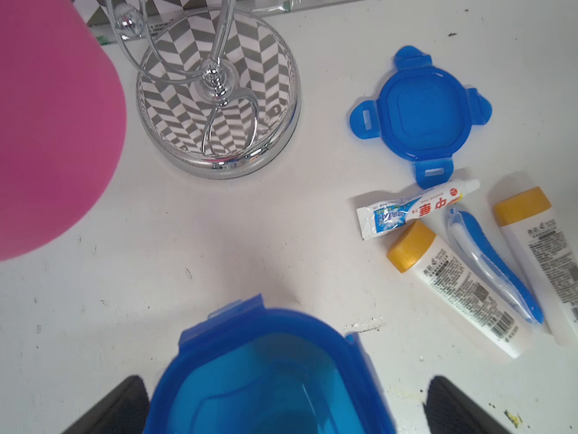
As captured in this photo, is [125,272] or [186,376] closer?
[186,376]

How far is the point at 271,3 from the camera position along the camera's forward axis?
0.293 m

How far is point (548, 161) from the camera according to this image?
275 millimetres

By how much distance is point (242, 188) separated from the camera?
25.9 centimetres

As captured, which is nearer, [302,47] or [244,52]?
[244,52]

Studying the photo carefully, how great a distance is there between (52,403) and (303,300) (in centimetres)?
22.2

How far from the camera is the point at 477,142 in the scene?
276mm

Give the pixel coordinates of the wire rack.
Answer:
(219,124)

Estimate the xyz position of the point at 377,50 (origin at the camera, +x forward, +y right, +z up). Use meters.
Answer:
(0.287, 0.085, 0.151)

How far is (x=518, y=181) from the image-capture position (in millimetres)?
271

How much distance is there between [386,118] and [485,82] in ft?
0.354

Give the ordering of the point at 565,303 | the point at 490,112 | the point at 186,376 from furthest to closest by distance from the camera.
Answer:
the point at 490,112
the point at 565,303
the point at 186,376

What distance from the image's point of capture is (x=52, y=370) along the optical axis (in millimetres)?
228

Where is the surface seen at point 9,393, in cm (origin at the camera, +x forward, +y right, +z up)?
(22.3, -23.3, -13.7)

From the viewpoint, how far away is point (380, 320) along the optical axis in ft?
0.814

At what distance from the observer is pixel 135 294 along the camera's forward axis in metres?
0.240

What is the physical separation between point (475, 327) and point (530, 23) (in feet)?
0.924

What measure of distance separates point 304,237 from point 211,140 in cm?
11.2
